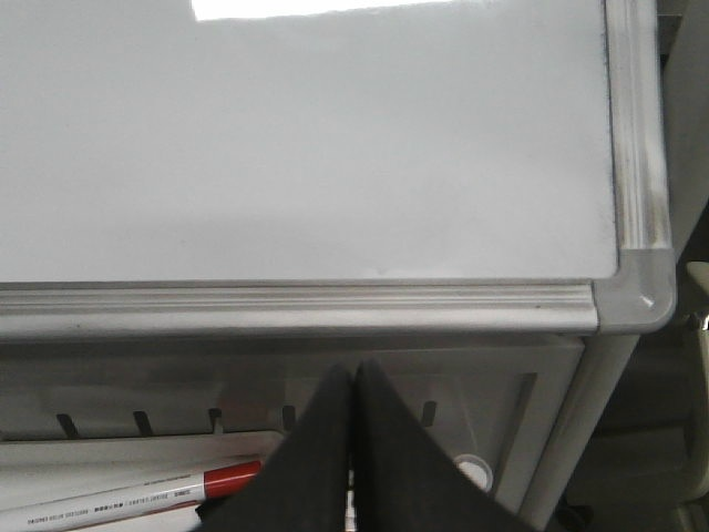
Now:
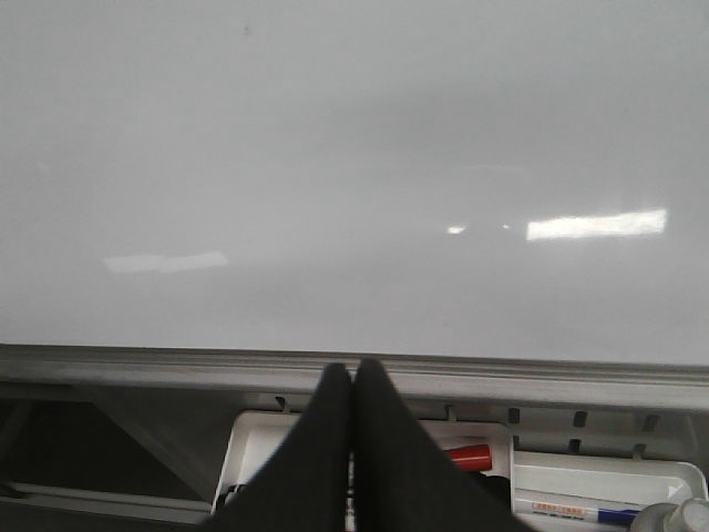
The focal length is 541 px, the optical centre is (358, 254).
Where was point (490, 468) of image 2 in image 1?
hidden
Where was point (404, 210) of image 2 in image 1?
[141, 98]
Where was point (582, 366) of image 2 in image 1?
[340, 285]
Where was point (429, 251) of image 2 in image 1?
[169, 149]
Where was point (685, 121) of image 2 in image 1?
[438, 29]
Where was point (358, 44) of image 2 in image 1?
out of view
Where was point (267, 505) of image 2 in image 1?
on the gripper
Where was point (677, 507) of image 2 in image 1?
hidden
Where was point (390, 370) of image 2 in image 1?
[107, 300]
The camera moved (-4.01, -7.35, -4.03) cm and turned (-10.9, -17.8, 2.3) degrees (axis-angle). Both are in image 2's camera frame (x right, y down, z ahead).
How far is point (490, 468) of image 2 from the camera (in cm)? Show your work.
Same point in image 1: hidden, so can't triangulate
Estimated depth: about 35.9 cm
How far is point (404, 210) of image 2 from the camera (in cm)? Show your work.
Same point in image 1: (141, 98)
Lens distortion: small
With the camera's turn undone = (141, 98) rotated by (10.9, 17.8, -2.3) degrees = (303, 1)
Parallax in y = 1 - 210 = -209 px
Pixels from centre = 1 - 254 = -253 px
Depth = (focal length * move down - pixels from centre * move ahead) / parallax = (541 * (-7.35) - (-253) * (-4.03)) / (-209) = (-3976.35 - 1019.59) / (-209) = -4995.94 / (-209) = 23.9 cm
